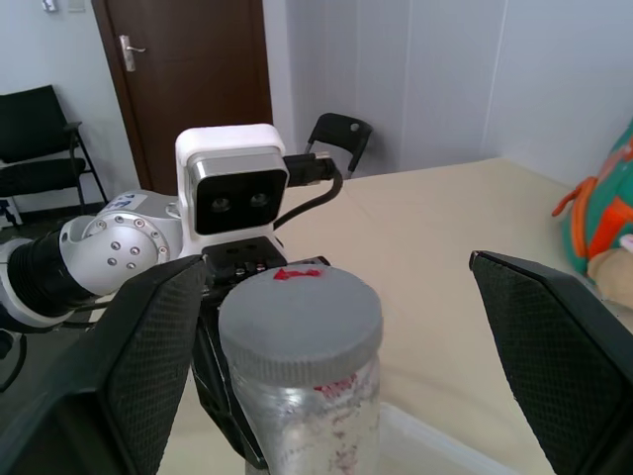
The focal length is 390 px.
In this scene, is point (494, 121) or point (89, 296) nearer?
point (89, 296)

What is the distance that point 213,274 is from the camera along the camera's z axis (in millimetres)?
179

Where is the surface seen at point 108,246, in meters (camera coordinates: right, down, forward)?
(-0.129, 0.009, 0.244)

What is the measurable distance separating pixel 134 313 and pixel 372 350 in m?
0.061

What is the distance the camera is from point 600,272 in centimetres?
39.4

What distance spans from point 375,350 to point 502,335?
32mm

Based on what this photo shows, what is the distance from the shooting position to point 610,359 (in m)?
0.057

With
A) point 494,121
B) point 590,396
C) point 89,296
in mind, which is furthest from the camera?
point 494,121

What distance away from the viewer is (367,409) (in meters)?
0.106

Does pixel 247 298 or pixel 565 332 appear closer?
pixel 565 332

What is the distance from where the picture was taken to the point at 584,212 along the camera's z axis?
47.8 centimetres

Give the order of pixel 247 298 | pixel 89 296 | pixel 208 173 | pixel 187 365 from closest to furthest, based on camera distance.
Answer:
pixel 187 365 < pixel 247 298 < pixel 208 173 < pixel 89 296

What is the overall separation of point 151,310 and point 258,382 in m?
0.041

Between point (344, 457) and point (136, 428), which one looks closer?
point (136, 428)

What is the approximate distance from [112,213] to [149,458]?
21.5 centimetres

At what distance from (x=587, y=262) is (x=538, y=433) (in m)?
0.477

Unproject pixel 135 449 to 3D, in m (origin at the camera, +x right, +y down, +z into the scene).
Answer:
(-0.028, 0.035, 0.061)

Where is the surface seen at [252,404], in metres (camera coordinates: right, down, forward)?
(-0.016, 0.046, 0.103)

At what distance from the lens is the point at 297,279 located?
0.402 ft

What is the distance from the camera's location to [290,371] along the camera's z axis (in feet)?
0.305

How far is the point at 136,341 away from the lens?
0.062m

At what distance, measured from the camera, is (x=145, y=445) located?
64mm

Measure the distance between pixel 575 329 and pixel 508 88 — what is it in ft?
2.908
